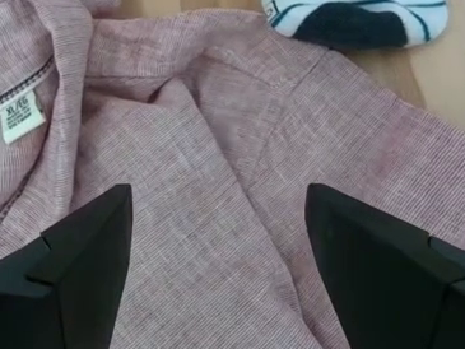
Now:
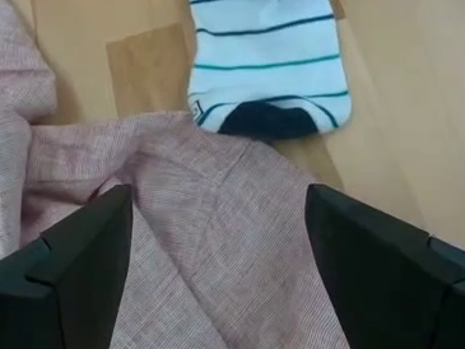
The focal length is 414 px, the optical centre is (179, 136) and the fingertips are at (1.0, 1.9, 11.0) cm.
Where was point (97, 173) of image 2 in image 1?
[160, 70]
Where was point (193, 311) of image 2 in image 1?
[249, 219]
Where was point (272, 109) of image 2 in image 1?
[360, 12]
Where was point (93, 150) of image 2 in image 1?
[158, 46]
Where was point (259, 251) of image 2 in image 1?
[324, 167]
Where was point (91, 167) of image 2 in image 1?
[154, 63]
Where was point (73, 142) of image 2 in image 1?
[136, 36]
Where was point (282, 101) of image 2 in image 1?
[370, 4]
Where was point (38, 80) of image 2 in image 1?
out of view
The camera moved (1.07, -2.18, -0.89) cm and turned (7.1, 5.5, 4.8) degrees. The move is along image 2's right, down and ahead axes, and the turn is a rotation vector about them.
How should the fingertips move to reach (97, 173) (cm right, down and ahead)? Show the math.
Match in image 1: (160, 70)
Lens distortion: small
With the camera's turn undone = (160, 70) rotated by (-7.1, -5.5, -4.8) degrees = (117, 125)
Shift in y = 125 − 173 = -48 px
Pixels from centre = 125 − 136 = -11 px
Depth = (focal length × move down − pixels from centre × move ahead) / shift = (414 × (-2.18) − (-11) × (-0.89)) / (-48) = (-902.52 − 9.79) / (-48) = -912.31 / (-48) = 19.0 cm
Right of the camera = (x − centre x) × depth / focal length = (97 − 179) × 19.0 / 414 = -3.8 cm
Down from the camera = (y − centre y) × depth / focal length = (173 − 136) × 19.0 / 414 = 1.7 cm
Offset = (right, down, depth) − fingertips = (-3.8, 1.7, 19.0) − (1.0, 1.9, 11.0) = (-4.8, -0.2, 8.0) cm
Between the fingers? no
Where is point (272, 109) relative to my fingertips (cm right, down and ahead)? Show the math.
Match in image 1: (360, 12)
Lens distortion: small
With the camera's turn undone = (360, 12) rotated by (-7.1, -5.5, -4.8) degrees = (302, 57)
Shift in y = 57 − 109 = -52 px
Pixels from centre = 57 − 136 = -79 px
Depth = (focal length × move down − pixels from centre × move ahead) / shift = (414 × (-2.18) − (-79) × (-0.89)) / (-52) = (-902.52 − 70.31) / (-52) = -972.83 / (-52) = 18.7 cm
Right of the camera = (x − centre x) × depth / focal length = (272 − 179) × 18.7 / 414 = 4.2 cm
Down from the camera = (y − centre y) × depth / focal length = (109 − 136) × 18.7 / 414 = -1.2 cm
Offset = (right, down, depth) − fingertips = (4.2, -1.2, 18.7) − (1.0, 1.9, 11.0) = (3.2, -3.1, 7.7) cm
Between the fingers? no
